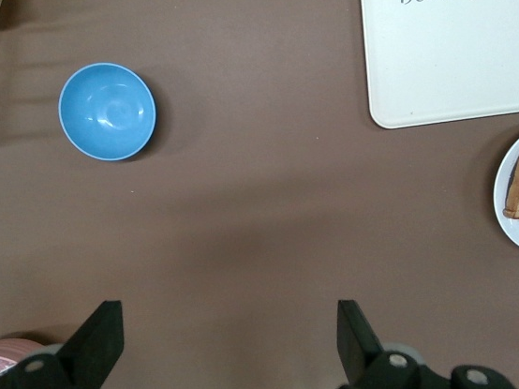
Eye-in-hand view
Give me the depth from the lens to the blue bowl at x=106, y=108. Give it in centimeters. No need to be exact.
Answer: 54 cm.
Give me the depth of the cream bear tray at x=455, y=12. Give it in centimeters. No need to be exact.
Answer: 53 cm.
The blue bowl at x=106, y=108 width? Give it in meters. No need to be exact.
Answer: 0.13 m.
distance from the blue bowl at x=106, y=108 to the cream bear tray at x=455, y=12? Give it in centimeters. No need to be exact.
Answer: 53 cm.
